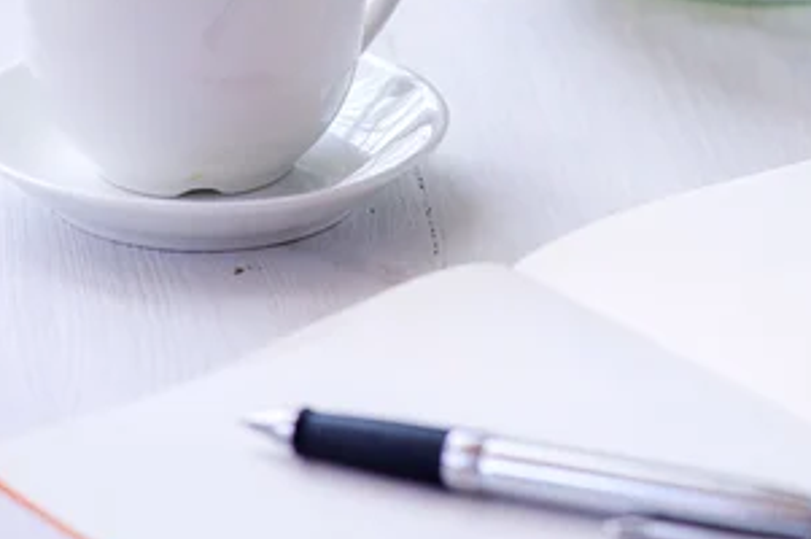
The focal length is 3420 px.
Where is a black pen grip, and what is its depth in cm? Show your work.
Pixel: (370, 446)
Endpoints: (295, 432), (437, 456)
Span in the image = sqrt((437 - 295)^2 + (456 - 432)^2) = 144 px
Physical span ≈ 3.1 cm
Distance = focal length * physical span / span in the image = 3420 * 3.1 / 144 = 73.6 cm
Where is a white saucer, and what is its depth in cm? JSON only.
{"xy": [211, 219], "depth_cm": 84.9}
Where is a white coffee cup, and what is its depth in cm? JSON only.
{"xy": [208, 30], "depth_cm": 84.4}
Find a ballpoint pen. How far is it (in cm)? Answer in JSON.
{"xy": [586, 486], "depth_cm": 71.7}
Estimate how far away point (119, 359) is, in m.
0.814
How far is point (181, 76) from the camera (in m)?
0.847
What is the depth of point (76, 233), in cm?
87.4
